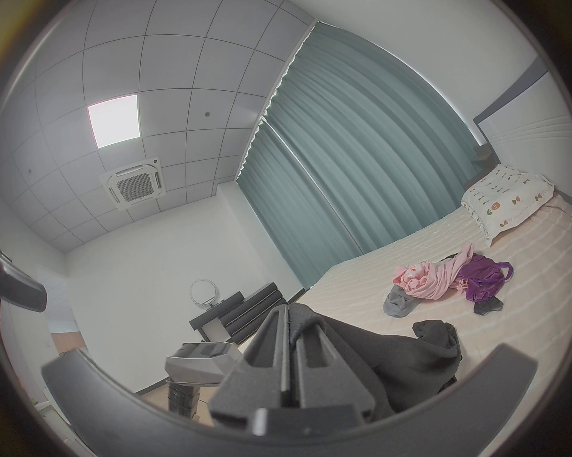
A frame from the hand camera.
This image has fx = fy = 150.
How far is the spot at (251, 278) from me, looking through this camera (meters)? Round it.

Seen from the camera, the spot at (251, 278) lies at a depth of 3.01m.

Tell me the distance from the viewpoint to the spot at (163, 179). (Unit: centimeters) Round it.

The range from the camera to the spot at (163, 179) is 208cm.

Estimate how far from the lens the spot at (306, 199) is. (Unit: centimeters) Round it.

The distance from the camera to the spot at (306, 199) is 221cm.

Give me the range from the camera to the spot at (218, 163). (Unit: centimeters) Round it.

The range from the camera to the spot at (218, 163) is 264cm.

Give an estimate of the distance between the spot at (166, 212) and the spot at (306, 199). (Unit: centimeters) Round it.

The vector from the spot at (166, 212) to the spot at (306, 199) has a length of 289cm.

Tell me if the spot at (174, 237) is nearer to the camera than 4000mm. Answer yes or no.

yes

